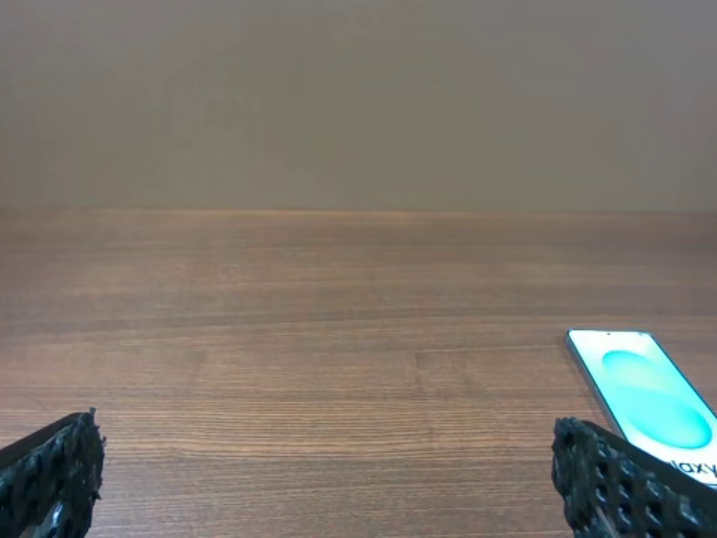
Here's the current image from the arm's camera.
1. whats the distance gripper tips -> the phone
Approx. 321 mm.
